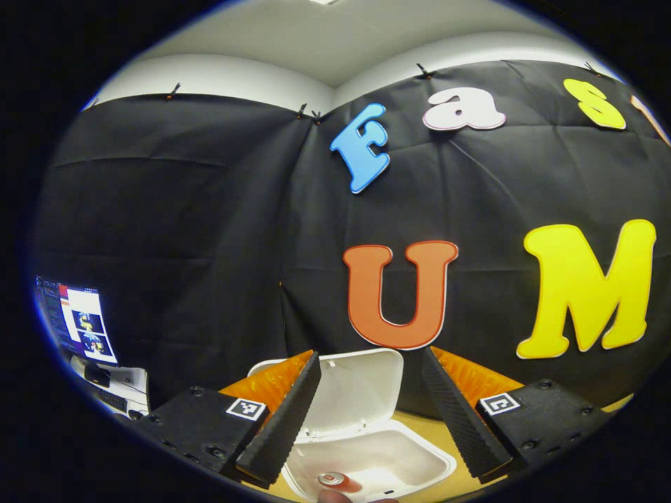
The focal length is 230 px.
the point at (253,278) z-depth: 0.735 m
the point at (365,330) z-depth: 0.546 m
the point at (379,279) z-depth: 0.543 m
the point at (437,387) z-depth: 0.091 m
